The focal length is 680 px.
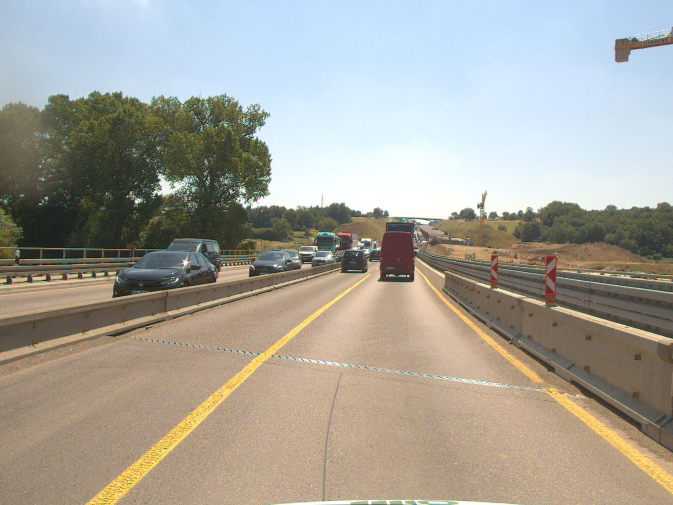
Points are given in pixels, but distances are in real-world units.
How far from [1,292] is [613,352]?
19945mm

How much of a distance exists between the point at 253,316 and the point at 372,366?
282 inches

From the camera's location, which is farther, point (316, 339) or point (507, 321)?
point (507, 321)

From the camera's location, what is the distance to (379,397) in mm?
6928

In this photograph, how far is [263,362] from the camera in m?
9.33

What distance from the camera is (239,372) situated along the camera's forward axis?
336 inches

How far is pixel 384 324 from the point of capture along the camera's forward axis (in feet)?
48.4

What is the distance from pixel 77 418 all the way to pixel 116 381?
1.66 meters

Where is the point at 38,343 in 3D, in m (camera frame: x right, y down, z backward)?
(-3.98, 1.15, -9.28)

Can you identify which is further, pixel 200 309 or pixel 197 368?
pixel 200 309

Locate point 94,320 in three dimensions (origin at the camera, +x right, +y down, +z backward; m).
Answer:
(-3.85, 1.04, -11.06)

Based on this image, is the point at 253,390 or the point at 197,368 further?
the point at 197,368

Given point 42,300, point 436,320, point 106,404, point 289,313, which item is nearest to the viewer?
point 106,404

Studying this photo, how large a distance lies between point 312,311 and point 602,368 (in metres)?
10.6

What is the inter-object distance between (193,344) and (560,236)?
5956mm

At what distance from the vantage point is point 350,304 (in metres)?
20.1

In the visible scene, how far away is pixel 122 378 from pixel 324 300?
44.7 ft

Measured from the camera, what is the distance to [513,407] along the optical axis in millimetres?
6760

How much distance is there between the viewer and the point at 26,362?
870cm

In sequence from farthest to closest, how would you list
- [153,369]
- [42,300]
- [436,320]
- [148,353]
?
[42,300], [436,320], [148,353], [153,369]

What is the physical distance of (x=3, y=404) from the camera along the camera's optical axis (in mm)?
6609

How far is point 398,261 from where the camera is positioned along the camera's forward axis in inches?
1463

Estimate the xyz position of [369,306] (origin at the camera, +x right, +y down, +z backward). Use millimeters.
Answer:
(929, 1472, -19362)
